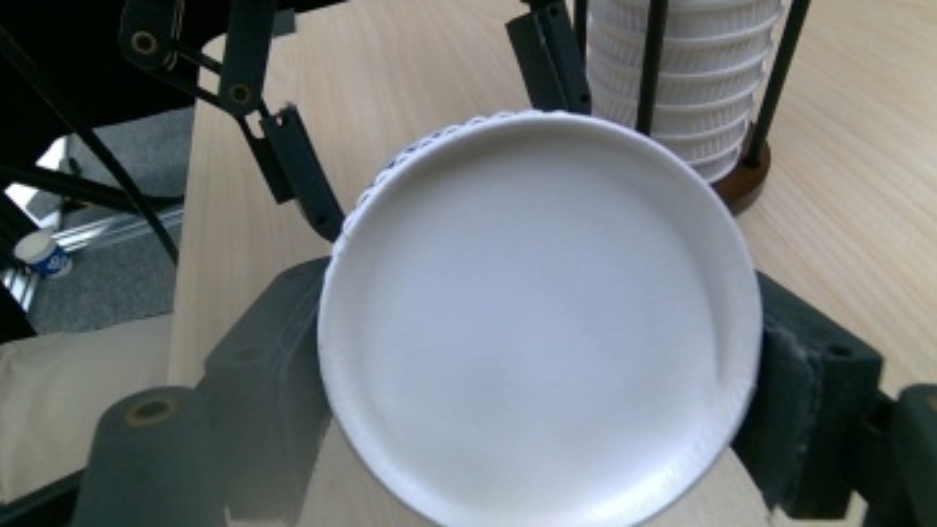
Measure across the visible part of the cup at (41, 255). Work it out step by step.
Physical size ≈ 12.6 cm
Edges: (26, 235), (57, 275)
Size in the image = √((57 − 26)² + (275 − 235)²) = 51 px
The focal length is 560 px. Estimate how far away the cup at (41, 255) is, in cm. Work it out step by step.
Distance = focal length × physical size ÷ size in the image = 560 × 12.6 ÷ 51 = 138.4 cm
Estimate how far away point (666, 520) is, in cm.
18.9
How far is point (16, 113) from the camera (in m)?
1.371
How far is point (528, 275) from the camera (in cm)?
7.6
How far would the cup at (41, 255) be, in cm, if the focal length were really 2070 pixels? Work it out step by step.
Distance = focal length × physical size ÷ size in the image = 2070 × 12.6 ÷ 51 = 511.4 cm
